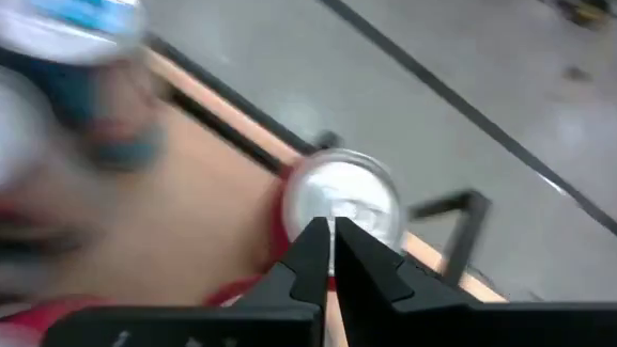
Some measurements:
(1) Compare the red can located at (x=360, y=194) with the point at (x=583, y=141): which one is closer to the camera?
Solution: the red can located at (x=360, y=194)
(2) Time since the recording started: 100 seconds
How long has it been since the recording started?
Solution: 100 seconds
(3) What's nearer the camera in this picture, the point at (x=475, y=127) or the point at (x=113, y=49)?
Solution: the point at (x=113, y=49)
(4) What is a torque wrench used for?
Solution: It is used to tighten a bolt or nut to a set amount of torque.
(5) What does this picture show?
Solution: A blurry view past a black gripper shows cans with silver tops on a tan surface, with a grey floor beyond it.
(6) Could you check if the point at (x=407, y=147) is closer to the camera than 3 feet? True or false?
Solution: false
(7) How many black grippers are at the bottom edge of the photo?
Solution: There is one black gripper at the bottom edge.
